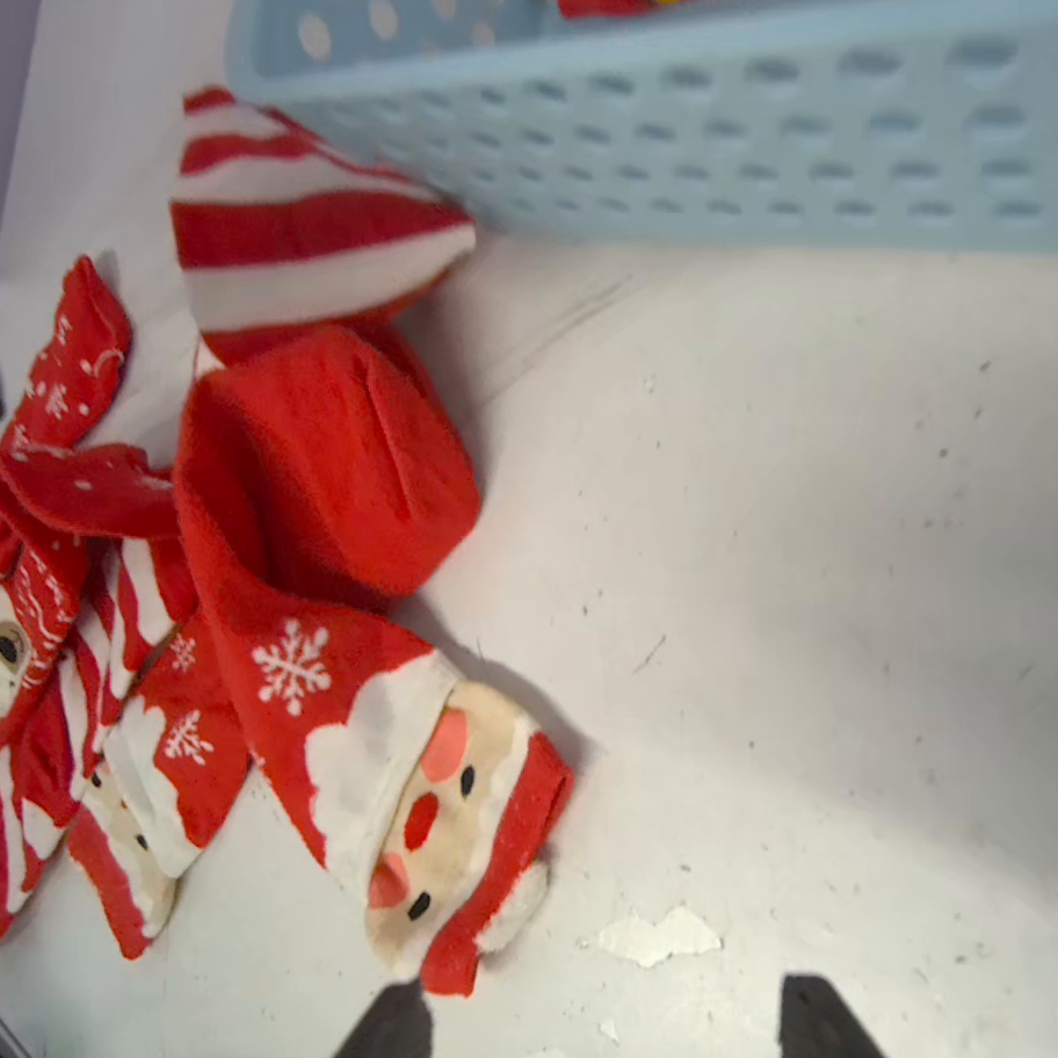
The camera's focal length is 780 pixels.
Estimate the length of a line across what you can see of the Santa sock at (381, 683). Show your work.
Actual size ≈ 16.8 cm
Endpoints: (273, 349), (475, 974)
Size in the image = √((475 − 273)² + (974 − 349)²) = 657 px
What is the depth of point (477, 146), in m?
0.176
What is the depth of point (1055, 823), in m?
0.150
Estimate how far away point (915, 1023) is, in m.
0.159
